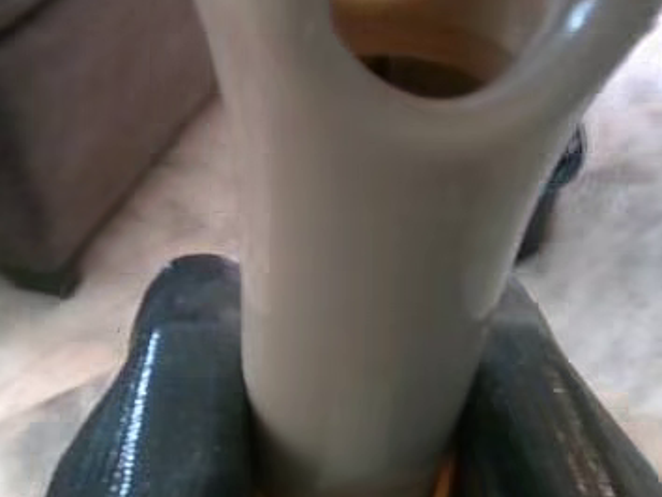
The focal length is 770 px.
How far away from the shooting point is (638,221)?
117.6cm

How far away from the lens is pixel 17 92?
921 millimetres

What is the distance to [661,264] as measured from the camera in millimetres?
1105

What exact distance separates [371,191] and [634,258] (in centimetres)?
113.1

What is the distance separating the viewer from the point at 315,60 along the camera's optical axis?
69mm

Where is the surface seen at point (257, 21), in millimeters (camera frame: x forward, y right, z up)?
(67, -7, 20)

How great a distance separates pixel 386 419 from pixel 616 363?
100.2 cm

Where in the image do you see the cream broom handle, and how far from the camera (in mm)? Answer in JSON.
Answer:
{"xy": [401, 169], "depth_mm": 73}

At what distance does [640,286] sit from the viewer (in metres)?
1.08

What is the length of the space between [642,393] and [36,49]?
0.87 metres

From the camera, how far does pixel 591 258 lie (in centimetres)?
113.0

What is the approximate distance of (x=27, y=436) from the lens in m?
1.00

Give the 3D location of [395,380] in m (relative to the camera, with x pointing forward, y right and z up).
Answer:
(0.062, 0.005, -0.011)

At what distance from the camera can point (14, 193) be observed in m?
1.00

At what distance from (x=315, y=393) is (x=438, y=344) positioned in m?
0.01
